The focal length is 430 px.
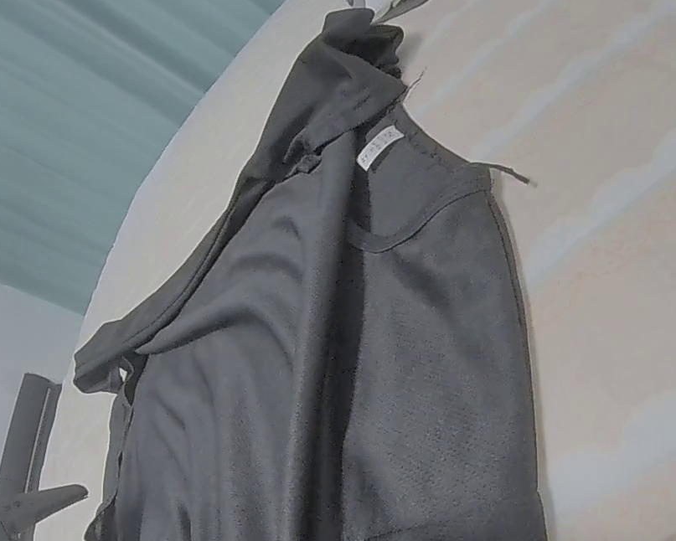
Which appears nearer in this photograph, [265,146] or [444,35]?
[444,35]

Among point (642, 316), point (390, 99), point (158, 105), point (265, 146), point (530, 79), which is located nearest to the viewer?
point (642, 316)

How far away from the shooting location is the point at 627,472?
0.292 feet

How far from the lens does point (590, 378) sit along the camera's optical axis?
110mm

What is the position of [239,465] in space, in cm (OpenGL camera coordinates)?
(-5.6, -10.3, -22.1)

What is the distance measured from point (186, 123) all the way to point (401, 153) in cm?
132.2

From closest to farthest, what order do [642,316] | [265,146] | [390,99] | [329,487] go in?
1. [642,316]
2. [329,487]
3. [390,99]
4. [265,146]

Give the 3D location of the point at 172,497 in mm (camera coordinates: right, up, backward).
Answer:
(-124, -155, -279)

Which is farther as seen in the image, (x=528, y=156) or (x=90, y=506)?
(x=90, y=506)

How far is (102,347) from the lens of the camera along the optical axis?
467 millimetres

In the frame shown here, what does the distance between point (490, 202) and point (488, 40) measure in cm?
13.7

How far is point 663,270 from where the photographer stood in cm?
10.7

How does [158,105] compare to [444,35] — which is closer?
[444,35]

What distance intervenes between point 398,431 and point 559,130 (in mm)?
142

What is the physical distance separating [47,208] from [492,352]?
97.02 inches

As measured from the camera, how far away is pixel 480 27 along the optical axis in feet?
0.858

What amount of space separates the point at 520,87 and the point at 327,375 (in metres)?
0.170

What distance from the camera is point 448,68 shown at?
263 mm

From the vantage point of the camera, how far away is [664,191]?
0.118 meters

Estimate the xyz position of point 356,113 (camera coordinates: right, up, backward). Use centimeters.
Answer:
(1.0, 10.5, -28.8)

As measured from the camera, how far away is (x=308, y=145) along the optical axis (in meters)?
0.314

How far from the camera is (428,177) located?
0.708 feet
